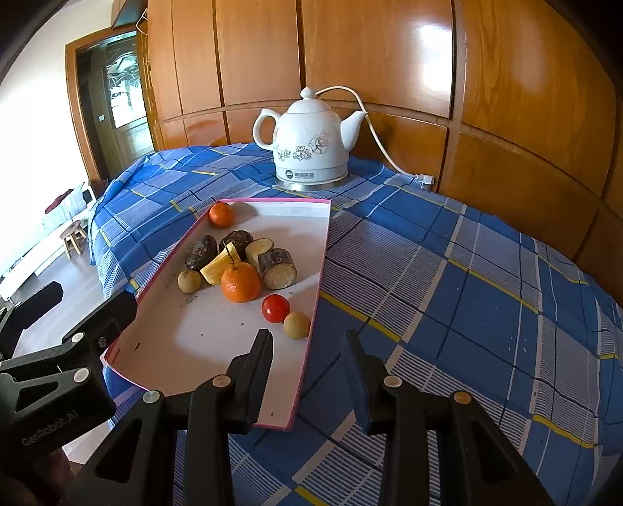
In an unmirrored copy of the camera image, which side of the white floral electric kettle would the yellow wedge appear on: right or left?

left

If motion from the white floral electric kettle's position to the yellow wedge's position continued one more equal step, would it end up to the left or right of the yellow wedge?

left

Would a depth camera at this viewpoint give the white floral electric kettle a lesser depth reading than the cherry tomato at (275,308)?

no

